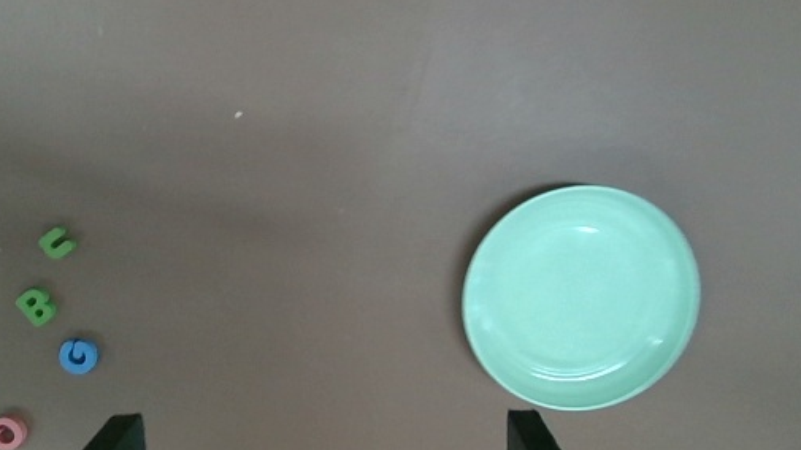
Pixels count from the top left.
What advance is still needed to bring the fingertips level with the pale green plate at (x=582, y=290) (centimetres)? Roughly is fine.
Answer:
36 centimetres
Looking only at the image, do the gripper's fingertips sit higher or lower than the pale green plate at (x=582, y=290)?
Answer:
lower
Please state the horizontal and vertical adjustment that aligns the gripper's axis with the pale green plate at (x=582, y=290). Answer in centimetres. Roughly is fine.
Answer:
right 20 centimetres, down 6 centimetres
